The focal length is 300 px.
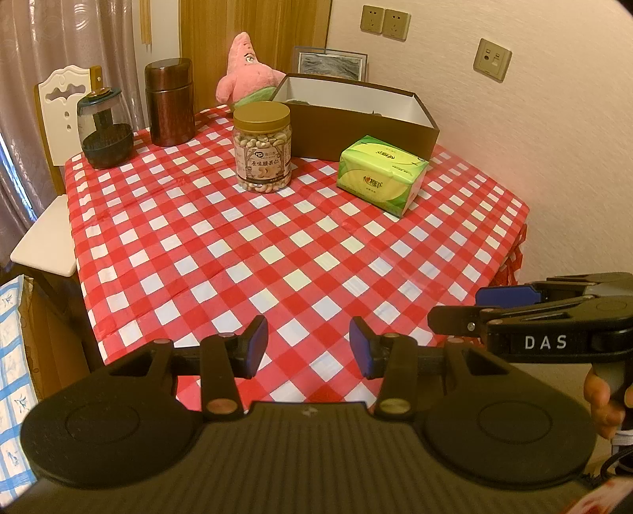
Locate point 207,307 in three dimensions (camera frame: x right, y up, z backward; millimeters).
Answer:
(-125, -70, -343)

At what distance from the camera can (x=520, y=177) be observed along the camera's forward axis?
22.81 inches

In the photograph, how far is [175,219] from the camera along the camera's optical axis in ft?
1.445

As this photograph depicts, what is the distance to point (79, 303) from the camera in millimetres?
1039

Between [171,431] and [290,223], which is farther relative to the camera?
[290,223]

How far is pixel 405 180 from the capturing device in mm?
435

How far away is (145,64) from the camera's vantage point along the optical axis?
3.085ft

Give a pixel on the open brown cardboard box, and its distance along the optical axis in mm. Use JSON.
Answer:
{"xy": [356, 123], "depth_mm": 522}

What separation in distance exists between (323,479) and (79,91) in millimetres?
1171

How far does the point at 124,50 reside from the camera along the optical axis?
0.978 metres

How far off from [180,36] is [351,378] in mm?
814

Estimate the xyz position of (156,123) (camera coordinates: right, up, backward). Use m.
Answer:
(-0.344, 0.284, -0.557)

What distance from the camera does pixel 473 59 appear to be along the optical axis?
0.528 metres

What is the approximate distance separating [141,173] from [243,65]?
38.5 centimetres

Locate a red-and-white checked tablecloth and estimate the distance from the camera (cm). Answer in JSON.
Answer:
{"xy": [277, 253], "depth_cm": 41.6}

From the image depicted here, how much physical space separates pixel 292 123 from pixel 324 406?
556 millimetres

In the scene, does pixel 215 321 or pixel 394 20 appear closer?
pixel 215 321

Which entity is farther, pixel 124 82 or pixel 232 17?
pixel 124 82

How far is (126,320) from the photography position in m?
0.310
